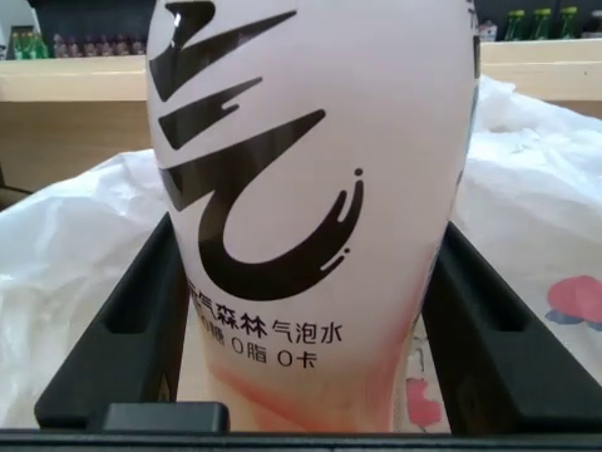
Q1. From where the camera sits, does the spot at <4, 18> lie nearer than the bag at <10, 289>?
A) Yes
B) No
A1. B

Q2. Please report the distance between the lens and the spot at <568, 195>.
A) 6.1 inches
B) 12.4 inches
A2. A

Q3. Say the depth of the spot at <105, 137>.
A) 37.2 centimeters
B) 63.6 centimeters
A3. A

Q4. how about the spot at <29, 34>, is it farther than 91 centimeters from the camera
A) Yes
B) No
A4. A

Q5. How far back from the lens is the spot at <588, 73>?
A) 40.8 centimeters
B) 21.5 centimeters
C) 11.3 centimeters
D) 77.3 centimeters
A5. B

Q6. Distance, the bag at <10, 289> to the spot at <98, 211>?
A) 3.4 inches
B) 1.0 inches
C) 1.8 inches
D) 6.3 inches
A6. C

